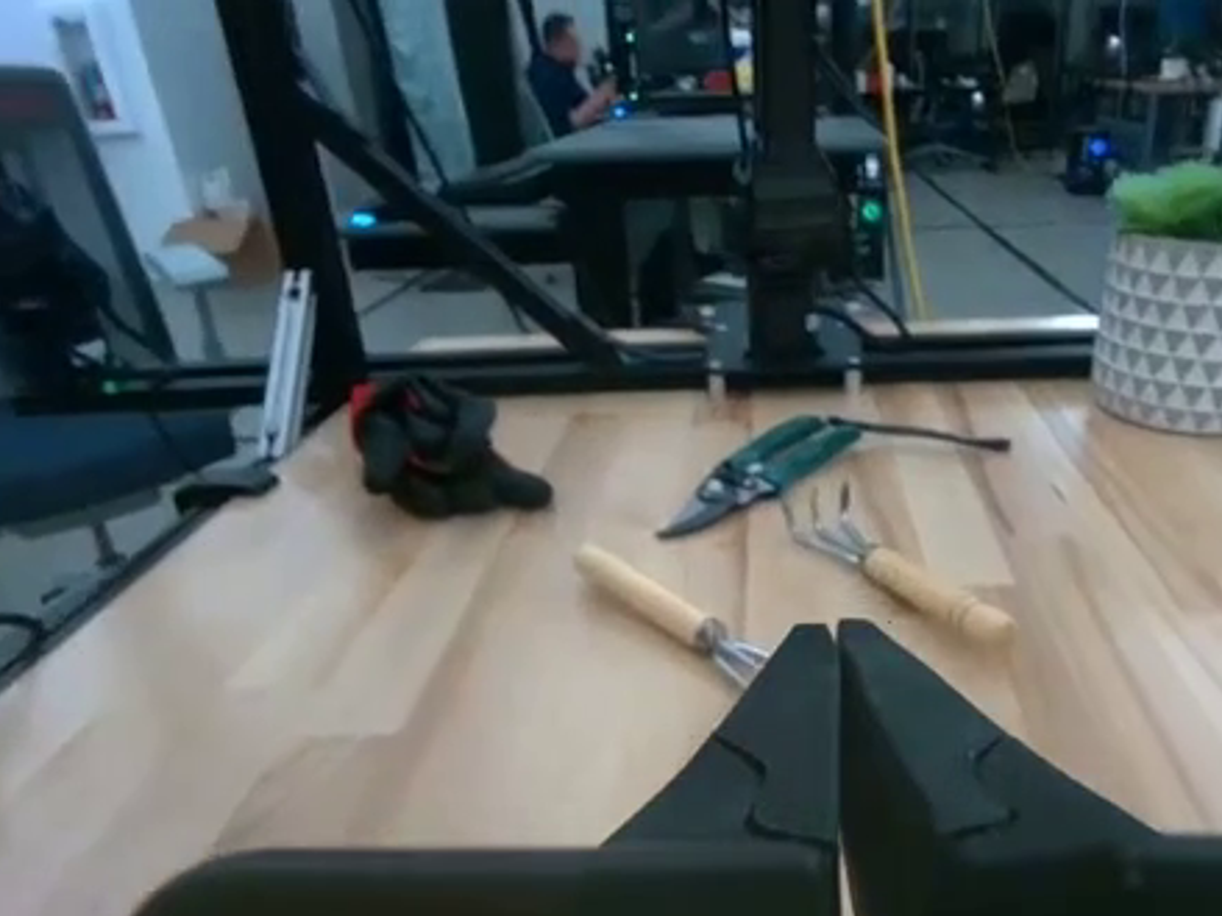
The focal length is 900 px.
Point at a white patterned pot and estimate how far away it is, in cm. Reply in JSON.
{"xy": [1209, 302], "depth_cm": 56.6}
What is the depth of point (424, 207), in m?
0.67
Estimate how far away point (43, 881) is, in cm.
30.5
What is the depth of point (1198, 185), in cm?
57.8
